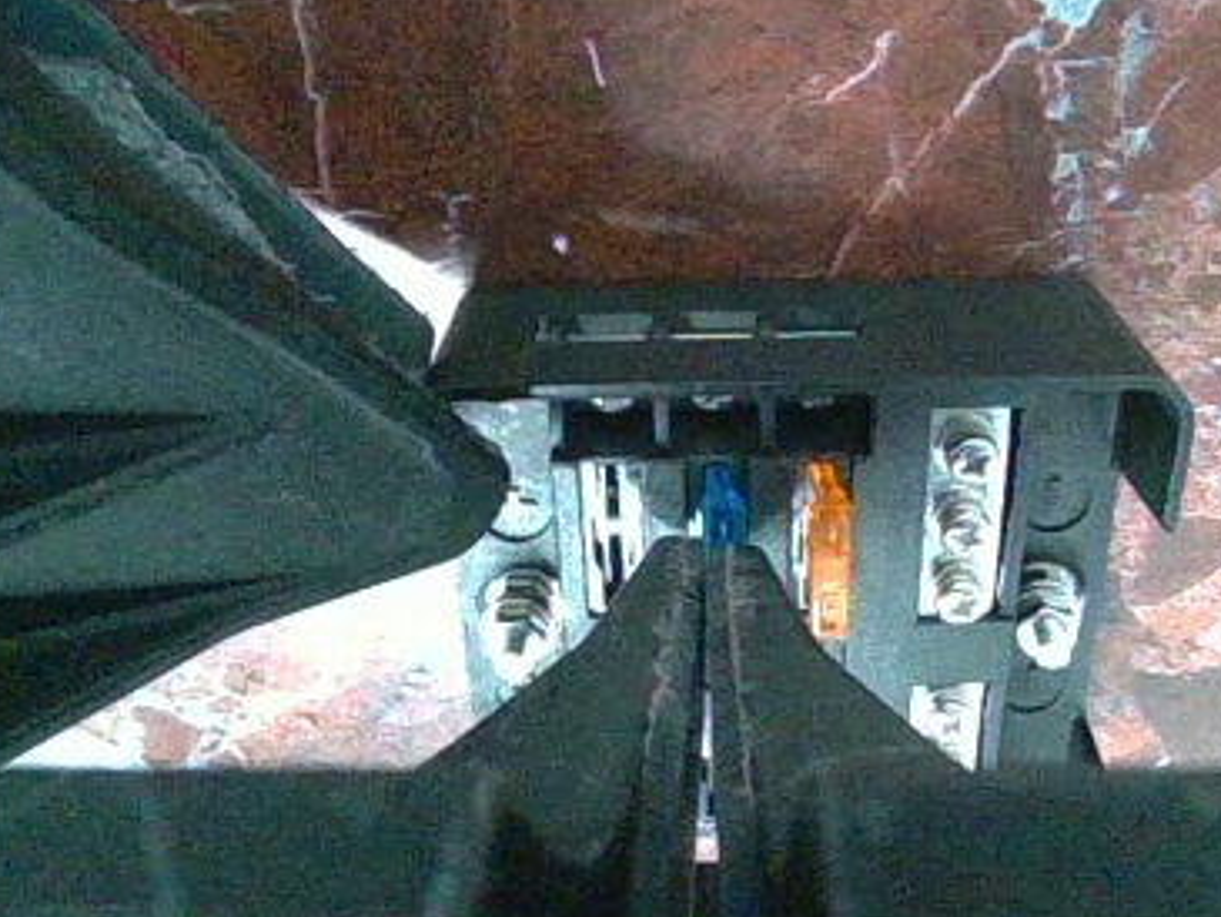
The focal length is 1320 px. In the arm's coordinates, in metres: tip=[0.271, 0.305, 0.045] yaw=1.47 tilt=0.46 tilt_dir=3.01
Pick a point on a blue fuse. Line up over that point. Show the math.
Blue fuse: pixel (724, 513)
Going straight down, the gripper lands at: (665, 532)
Offset right in the picture ~ 0.007 m
Offset up in the picture ~ 0.004 m
Picture right, in the arm's axes = (cos(yaw), sin(yaw)) = (cos(1.47), sin(1.47)) = (0.101, 0.995)
Picture up, in the arm's axes = (-sin(yaw), cos(yaw)) = (-0.995, 0.101)
Move = offset right * picture right + offset up * picture up = 0.007 * (0.101, 0.995) + 0.004 * (-0.995, 0.101) = (-0.003, 0.007) m
Goal = tip + move = (0.271, 0.305) + (-0.003, 0.007) = (0.268, 0.312) m
Length of the move = sqrt((-0.003)**2 + 0.007**2) = 0.008 m
Lined up before moving (within 0.02 m)? 0.008 < 0.02, so yes
